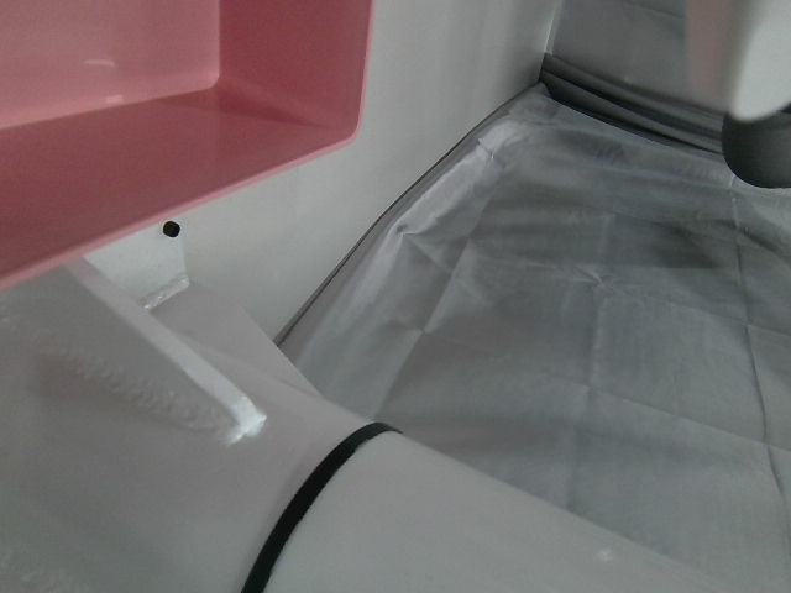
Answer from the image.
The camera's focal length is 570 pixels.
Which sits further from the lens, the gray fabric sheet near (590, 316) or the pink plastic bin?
gray fabric sheet
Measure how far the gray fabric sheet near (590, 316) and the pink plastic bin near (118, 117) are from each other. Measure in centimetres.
57.0
